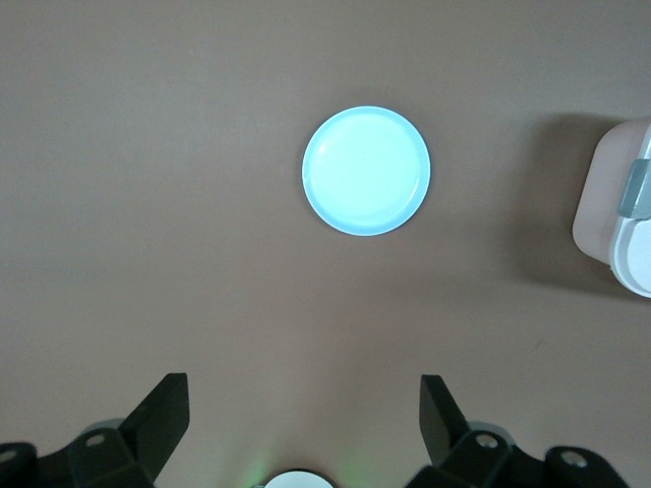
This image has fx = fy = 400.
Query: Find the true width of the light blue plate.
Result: 18.5 cm.
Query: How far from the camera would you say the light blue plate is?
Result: 58.1 cm.
